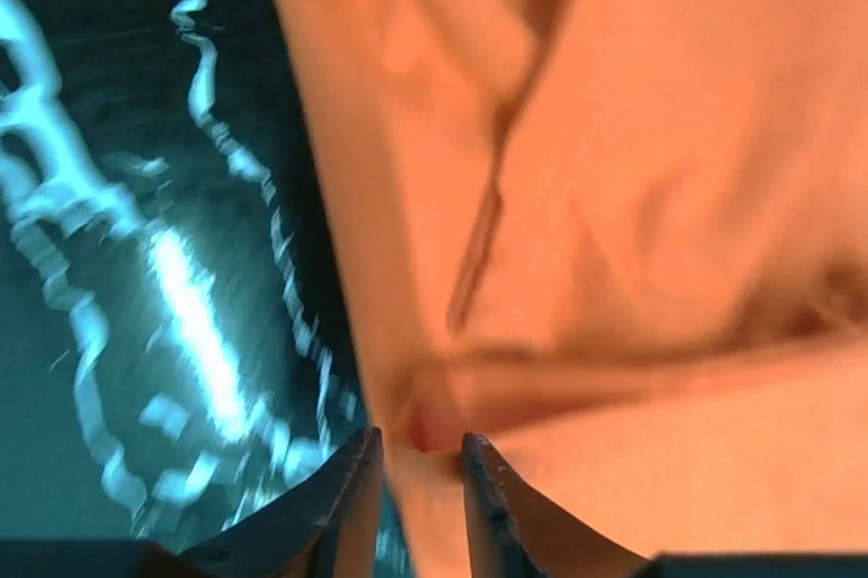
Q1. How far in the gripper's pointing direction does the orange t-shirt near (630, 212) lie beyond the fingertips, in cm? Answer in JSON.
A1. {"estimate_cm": 4.5}

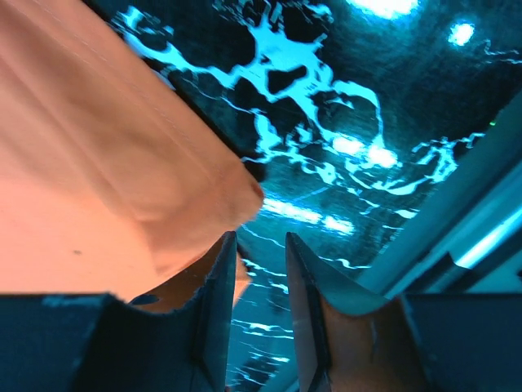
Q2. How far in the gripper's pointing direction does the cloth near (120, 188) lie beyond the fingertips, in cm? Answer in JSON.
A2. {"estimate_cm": 3.0}

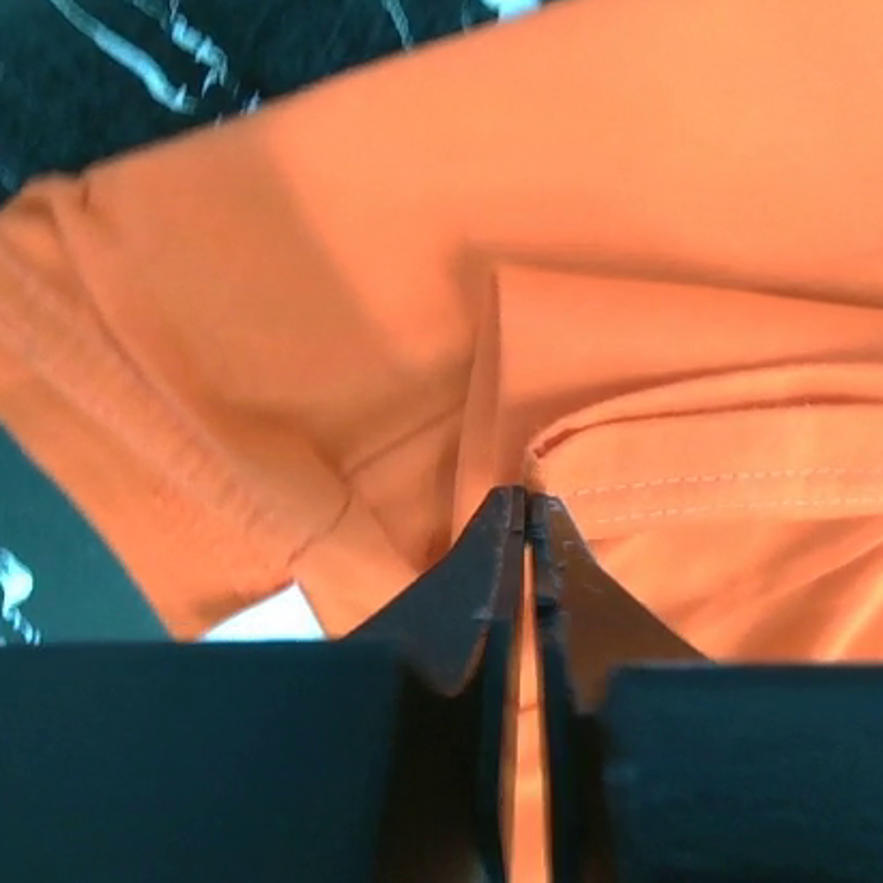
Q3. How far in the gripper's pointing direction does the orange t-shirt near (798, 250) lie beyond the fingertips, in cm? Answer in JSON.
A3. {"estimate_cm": 6.4}

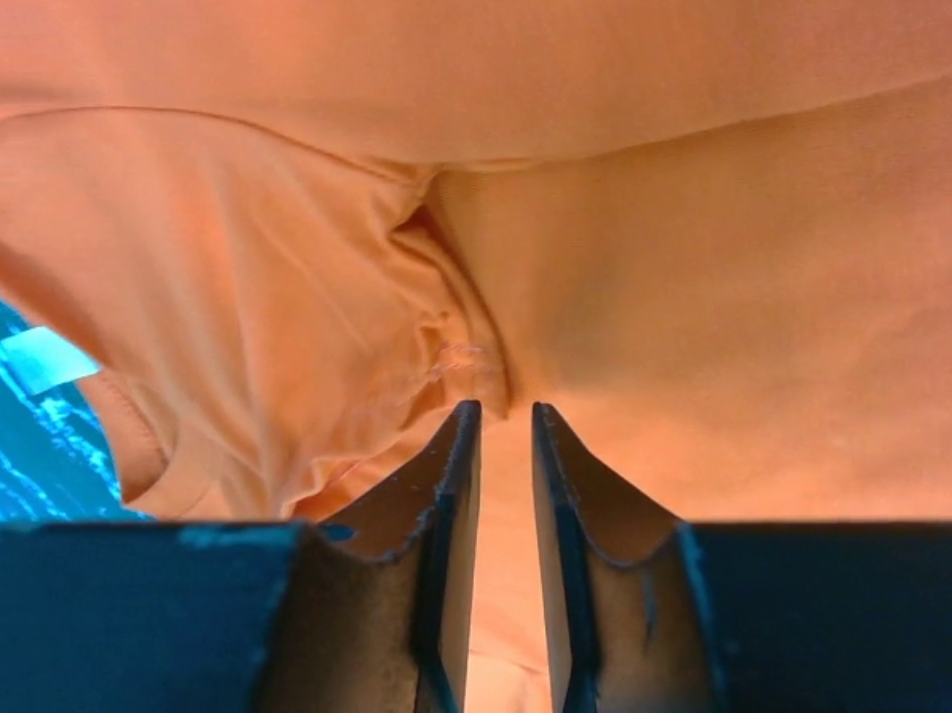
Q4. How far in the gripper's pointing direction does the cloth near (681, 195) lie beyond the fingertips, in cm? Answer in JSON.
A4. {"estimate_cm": 1.7}

